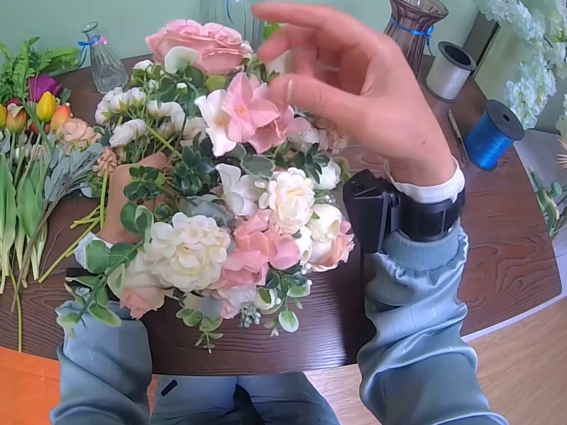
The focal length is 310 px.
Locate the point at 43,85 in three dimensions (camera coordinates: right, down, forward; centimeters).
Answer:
(-39.9, -21.6, 36.6)

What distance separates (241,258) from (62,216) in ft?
1.17

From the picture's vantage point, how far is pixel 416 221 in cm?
21.9

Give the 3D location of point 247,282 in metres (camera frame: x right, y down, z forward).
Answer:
(-0.022, 0.043, 0.186)

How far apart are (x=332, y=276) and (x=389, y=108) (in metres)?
0.25

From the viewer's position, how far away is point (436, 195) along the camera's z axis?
199mm

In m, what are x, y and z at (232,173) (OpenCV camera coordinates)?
(-0.031, -0.024, 0.184)

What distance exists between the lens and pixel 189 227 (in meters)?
0.15

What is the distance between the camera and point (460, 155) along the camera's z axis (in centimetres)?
48.5

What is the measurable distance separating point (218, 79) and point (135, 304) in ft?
0.49

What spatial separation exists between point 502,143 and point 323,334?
0.44 metres

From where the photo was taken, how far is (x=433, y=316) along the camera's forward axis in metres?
0.25

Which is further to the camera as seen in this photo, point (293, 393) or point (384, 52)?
point (293, 393)

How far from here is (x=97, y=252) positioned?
156 millimetres

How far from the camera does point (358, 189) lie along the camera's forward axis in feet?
0.73

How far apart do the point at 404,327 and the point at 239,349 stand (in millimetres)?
183

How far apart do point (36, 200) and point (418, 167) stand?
465 millimetres

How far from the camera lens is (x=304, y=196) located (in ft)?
0.61

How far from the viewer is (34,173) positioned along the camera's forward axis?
1.167 ft
